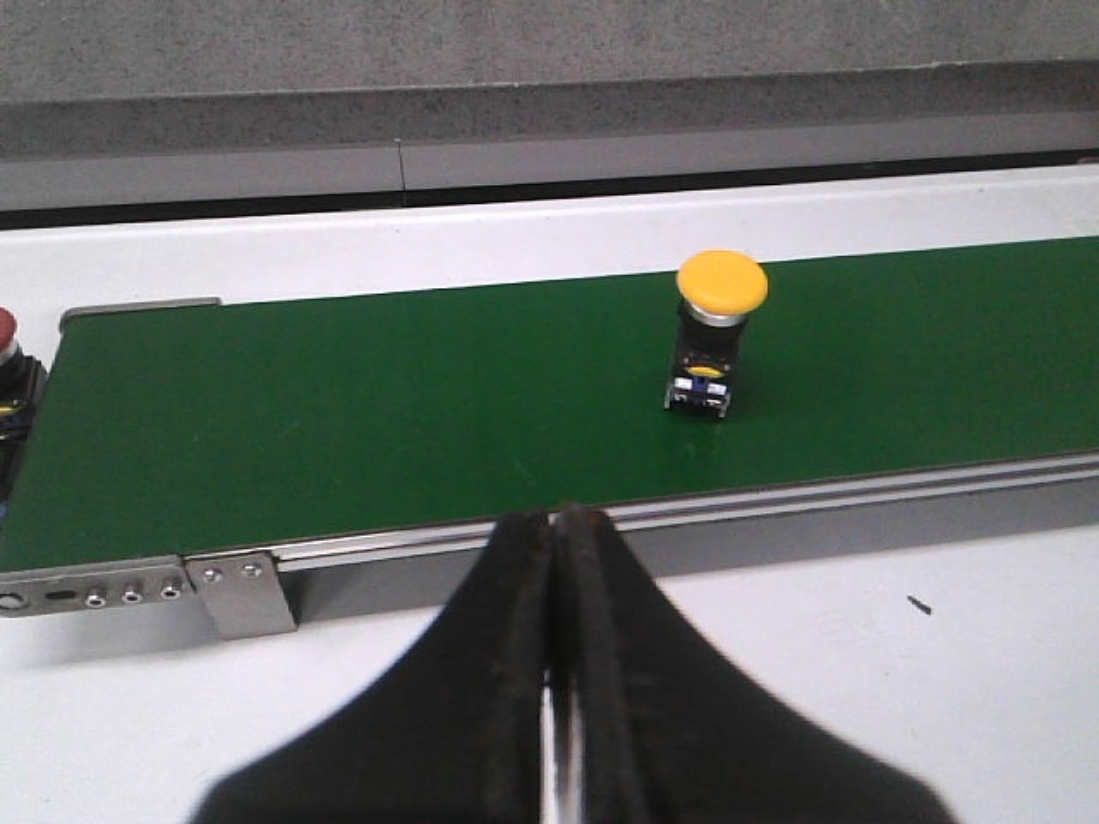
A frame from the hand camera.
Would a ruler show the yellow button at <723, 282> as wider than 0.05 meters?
No.
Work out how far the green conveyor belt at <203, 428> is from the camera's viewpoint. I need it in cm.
38.4 centimeters.
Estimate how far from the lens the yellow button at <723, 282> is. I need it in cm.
34.6 centimeters.
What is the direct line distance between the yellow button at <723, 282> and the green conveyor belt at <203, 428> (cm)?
24.0 centimeters.
